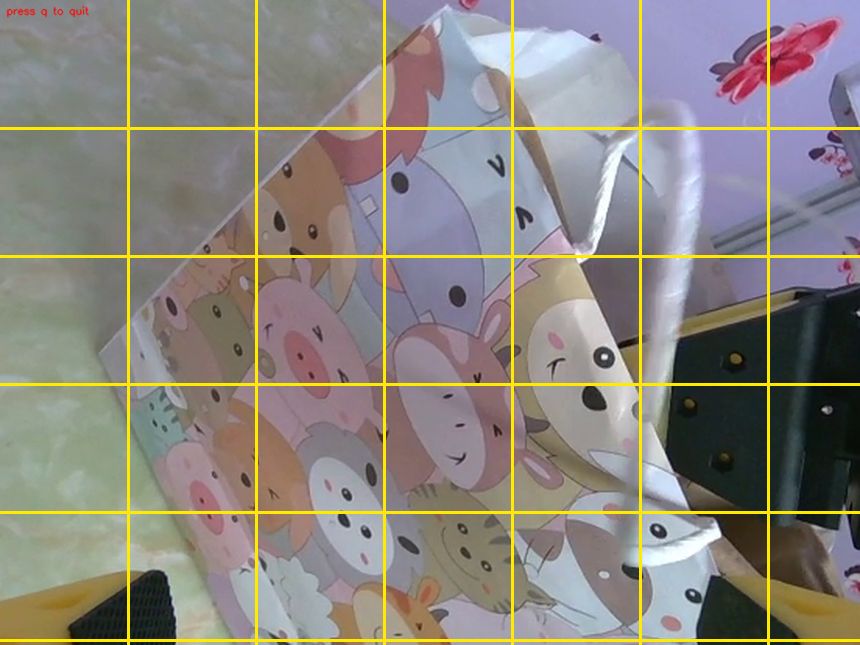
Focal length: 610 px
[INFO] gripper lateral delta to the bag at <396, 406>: 13 mm left
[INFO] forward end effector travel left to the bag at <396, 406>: 97 mm
